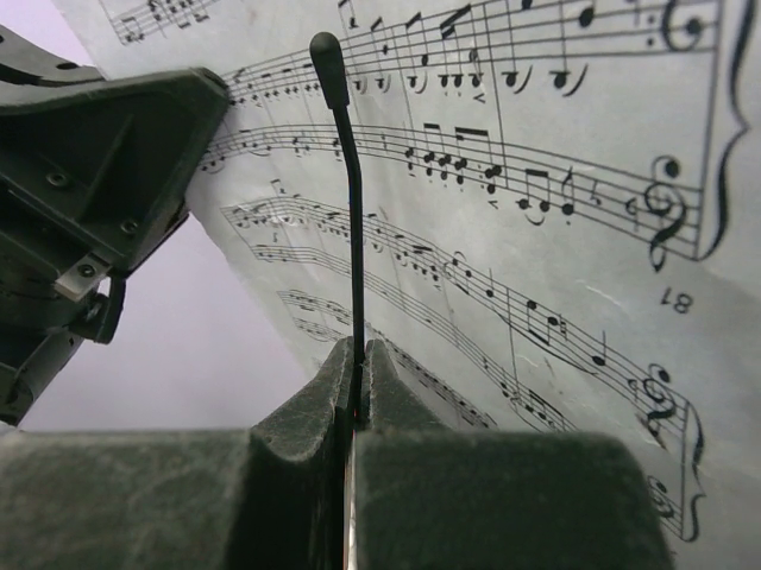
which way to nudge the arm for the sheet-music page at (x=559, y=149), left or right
right

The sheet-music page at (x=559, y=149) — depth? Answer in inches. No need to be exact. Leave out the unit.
3

